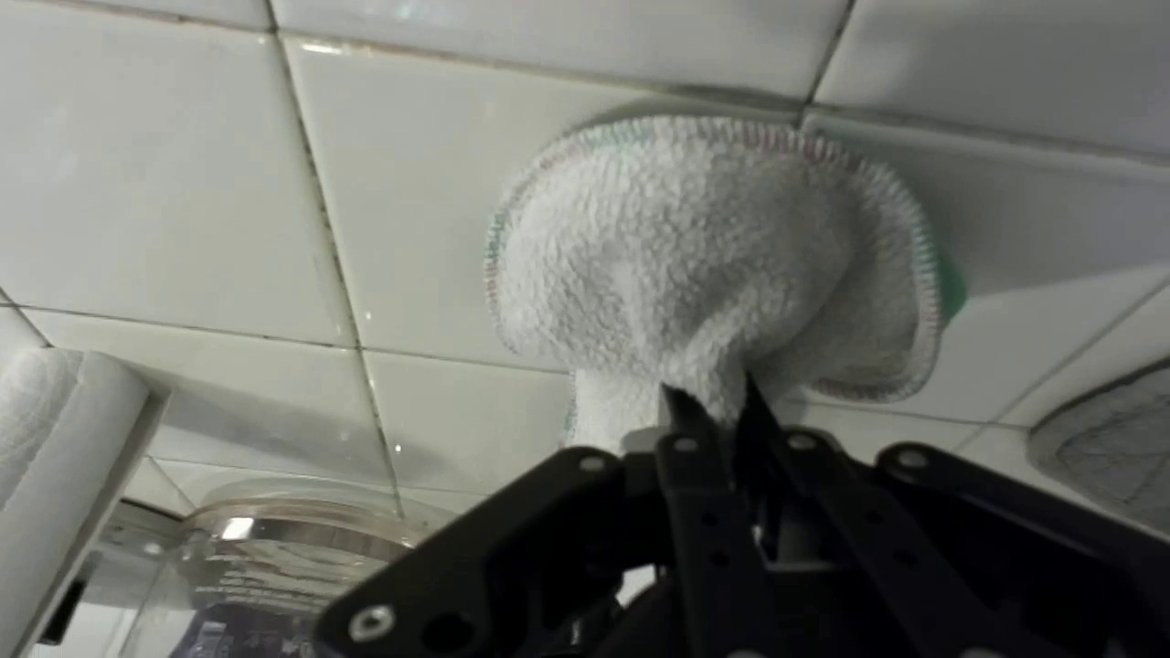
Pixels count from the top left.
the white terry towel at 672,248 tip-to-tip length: 0.10 metres.
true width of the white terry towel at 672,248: 0.06 metres.
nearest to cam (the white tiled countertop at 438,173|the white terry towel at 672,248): The white terry towel.
